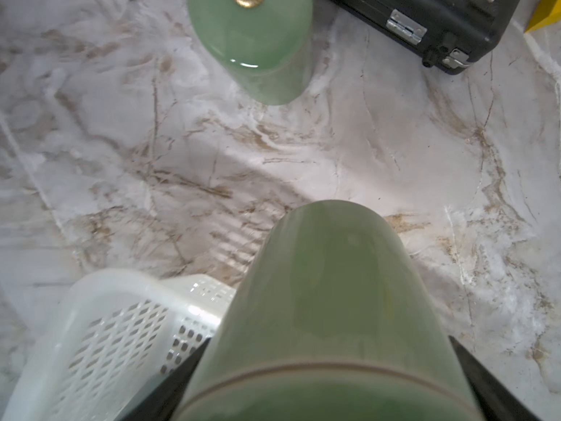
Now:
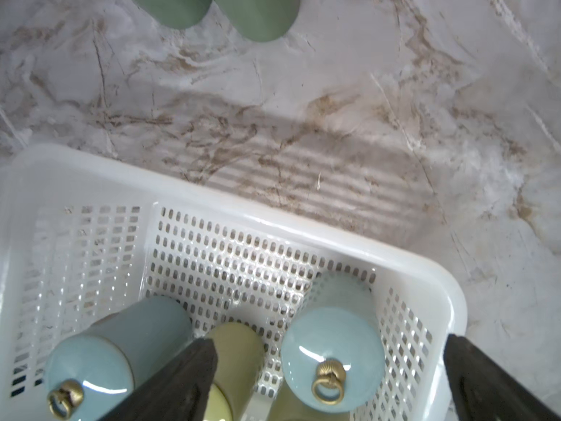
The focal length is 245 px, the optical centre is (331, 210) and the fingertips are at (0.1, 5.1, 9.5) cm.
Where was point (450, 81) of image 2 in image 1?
[510, 233]
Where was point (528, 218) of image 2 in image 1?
[539, 360]
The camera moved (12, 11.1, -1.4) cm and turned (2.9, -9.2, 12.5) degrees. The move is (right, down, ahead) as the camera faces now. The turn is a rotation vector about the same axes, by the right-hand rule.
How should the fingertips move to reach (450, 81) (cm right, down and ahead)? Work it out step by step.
Same point in image 1: (510, 233)
Lens distortion: small
Without the rotation = (510, 233) rotated by (-2.9, 9.2, -12.5) degrees = (582, 200)
Disparity in x = 582 - 450 = 132 px
Pixels from centre = 582 - 331 = 251 px
Depth = (focal length × move right - pixels from centre × move ahead) / disparity = (245 × 12 - 251 × (-1.4)) / 132 = (2940 - (-351.4)) / 132 = 3291.4 / 132 = 24.9 cm
Right of the camera ≈ 12.2 cm
Down from the camera ≈ -12.3 cm
Offset = (right, down, depth) - fingertips = (12.2, -12.3, 24.9) - (0.1, 5.1, 9.5) = (12.1, -17.4, 15.4) cm
Would the fingertips close on that exact spot? no
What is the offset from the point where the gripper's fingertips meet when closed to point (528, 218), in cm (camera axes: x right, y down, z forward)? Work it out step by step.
Same point in image 1: (539, 360)
Lens distortion: small
Without the rotation = (539, 360) rotated by (-2.9, 9.2, -12.5) degrees = (665, 343)
Disparity in x = 665 - 528 = 137 px
Pixels from centre = 665 - 331 = 334 px
Depth = (focal length × move right - pixels from centre × move ahead) / disparity = (245 × 12 - 334 × (-1.4)) / 137 = (2940 - (-467.6)) / 137 = 3407.6 / 137 = 24.9 cm
Right of the camera ≈ 20.2 cm
Down from the camera ≈ 0.8 cm
Offset = (right, down, depth) - fingertips = (20.2, 0.8, 24.9) - (0.1, 5.1, 9.5) = (20.1, -4.3, 15.4) cm
Would the fingertips close on that exact spot? no
